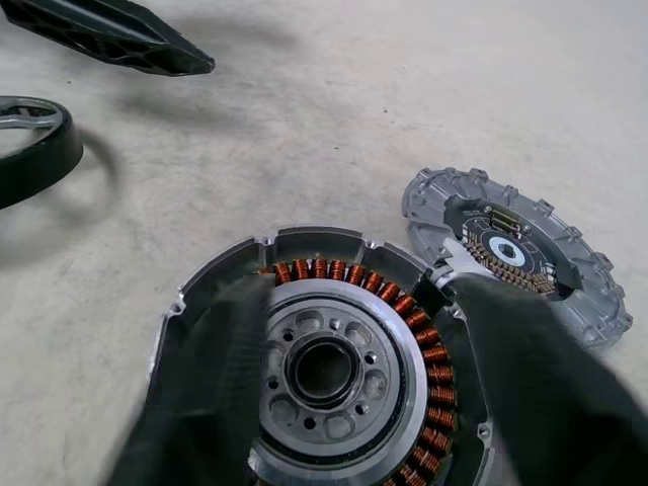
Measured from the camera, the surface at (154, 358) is 9.8 centimetres away.
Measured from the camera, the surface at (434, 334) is 11.7 centimetres away.
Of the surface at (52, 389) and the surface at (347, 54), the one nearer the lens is the surface at (52, 389).
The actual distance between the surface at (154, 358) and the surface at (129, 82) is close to 16.4 centimetres.
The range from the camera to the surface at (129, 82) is 20.4 centimetres.
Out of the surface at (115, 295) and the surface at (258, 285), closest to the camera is the surface at (258, 285).
